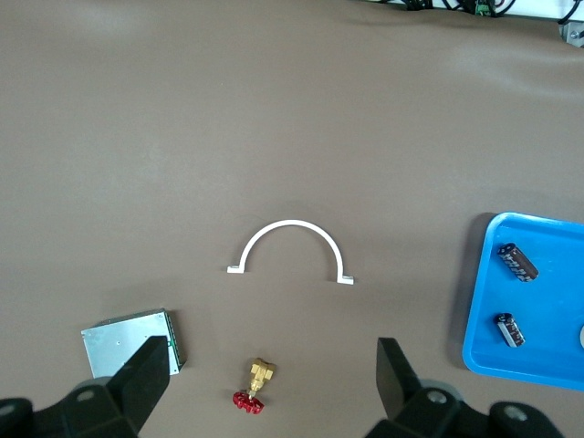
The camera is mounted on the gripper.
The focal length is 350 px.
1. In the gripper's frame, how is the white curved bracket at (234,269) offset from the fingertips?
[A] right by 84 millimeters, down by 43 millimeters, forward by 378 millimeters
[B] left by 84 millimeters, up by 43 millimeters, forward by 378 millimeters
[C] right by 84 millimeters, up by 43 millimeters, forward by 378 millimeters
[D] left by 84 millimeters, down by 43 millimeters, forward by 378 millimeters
D
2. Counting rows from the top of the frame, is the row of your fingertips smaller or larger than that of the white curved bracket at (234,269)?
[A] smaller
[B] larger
B
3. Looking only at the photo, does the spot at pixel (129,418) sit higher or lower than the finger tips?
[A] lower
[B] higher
A
